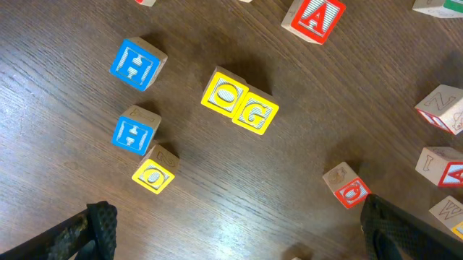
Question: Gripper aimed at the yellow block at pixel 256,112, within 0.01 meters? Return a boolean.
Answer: false

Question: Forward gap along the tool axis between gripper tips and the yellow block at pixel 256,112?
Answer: about 11.6 centimeters

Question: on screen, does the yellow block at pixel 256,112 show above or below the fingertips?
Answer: above

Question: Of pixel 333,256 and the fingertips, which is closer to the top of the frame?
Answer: the fingertips

